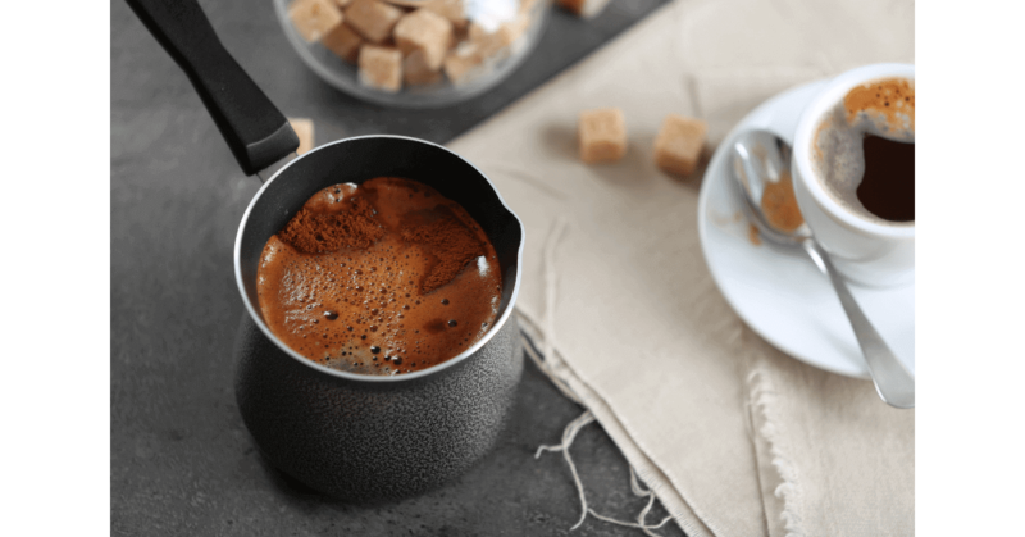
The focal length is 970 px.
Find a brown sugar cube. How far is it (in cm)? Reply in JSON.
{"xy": [424, 36], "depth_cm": 35.8}
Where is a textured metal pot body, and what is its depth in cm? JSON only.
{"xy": [365, 406], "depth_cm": 26.5}
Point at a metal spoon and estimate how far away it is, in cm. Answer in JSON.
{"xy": [754, 182], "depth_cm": 35.1}
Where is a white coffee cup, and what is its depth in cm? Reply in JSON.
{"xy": [838, 221], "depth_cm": 30.8}
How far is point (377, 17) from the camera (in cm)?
36.2
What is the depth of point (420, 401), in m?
0.27
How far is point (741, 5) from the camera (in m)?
0.40
